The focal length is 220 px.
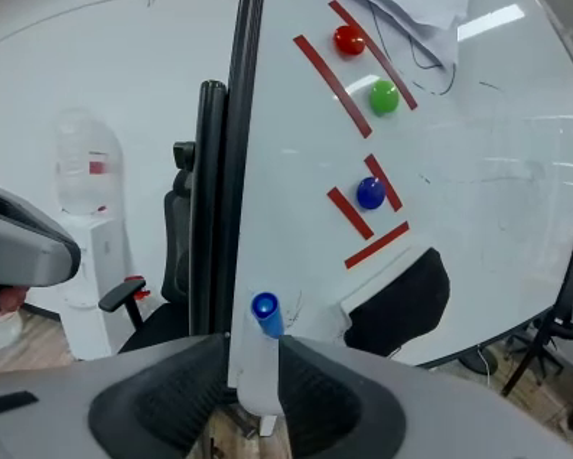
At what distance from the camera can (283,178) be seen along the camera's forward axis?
0.585 feet

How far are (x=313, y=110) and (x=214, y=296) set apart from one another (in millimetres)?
183

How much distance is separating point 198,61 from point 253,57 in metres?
1.11

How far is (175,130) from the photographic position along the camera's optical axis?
3.094 feet

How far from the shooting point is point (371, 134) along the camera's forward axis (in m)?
0.19

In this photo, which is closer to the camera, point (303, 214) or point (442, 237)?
point (303, 214)

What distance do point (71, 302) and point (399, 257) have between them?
4.395ft

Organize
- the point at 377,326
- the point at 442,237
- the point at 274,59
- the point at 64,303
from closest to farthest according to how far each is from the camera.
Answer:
the point at 274,59 → the point at 377,326 → the point at 442,237 → the point at 64,303

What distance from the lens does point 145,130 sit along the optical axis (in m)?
0.91

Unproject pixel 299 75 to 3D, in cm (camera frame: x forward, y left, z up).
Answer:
(16.1, -1.5, 12.8)

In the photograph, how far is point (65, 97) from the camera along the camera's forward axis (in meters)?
0.74

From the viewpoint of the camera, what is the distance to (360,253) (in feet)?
0.70

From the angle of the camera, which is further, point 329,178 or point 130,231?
point 130,231

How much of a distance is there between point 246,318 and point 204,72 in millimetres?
1190

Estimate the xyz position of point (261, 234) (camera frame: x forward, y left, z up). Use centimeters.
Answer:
(18.5, 2.1, -0.4)

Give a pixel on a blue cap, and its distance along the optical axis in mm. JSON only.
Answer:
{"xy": [267, 312], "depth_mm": 117}

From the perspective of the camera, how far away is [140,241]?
39.85 inches

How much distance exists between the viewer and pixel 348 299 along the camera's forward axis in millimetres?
218
